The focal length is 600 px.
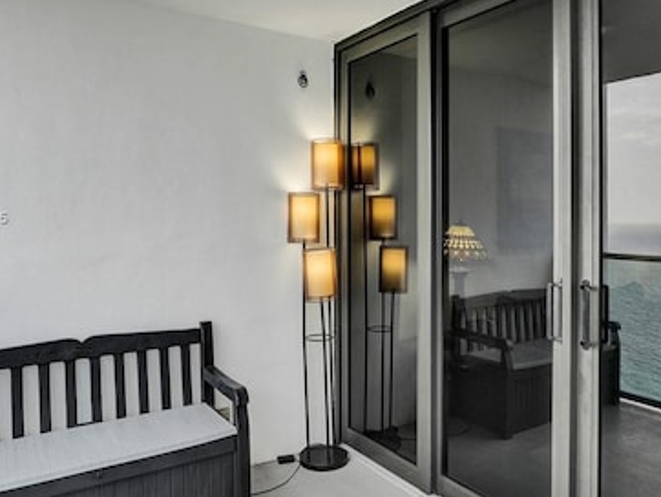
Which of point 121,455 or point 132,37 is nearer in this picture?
point 121,455

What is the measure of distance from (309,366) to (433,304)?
1.08 metres

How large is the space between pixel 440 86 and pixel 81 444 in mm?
2432

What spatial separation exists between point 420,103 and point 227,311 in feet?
5.31

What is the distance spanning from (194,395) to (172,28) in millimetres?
2018

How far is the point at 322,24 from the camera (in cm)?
350

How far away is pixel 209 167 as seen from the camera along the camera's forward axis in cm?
345

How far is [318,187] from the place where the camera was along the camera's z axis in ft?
12.4

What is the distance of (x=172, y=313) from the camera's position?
11.1 feet

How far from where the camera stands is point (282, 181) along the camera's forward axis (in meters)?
3.69

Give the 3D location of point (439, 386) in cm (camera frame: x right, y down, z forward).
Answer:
(57, 71, 316)

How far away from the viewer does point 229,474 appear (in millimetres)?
2948

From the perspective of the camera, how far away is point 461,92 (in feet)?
9.72

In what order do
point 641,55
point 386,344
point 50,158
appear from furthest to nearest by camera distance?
point 386,344
point 50,158
point 641,55

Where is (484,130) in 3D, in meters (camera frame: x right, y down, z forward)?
(0.74, -0.57, 2.82)

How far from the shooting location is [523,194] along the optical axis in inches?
103

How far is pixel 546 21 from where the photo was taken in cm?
246

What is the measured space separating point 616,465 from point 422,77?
2018 mm

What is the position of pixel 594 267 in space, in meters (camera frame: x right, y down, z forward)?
(1.04, 0.07, 2.32)

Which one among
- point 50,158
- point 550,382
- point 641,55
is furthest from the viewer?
point 50,158

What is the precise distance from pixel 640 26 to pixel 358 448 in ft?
9.26

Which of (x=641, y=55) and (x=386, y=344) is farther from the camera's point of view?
(x=386, y=344)

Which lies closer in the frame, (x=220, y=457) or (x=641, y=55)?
(x=641, y=55)
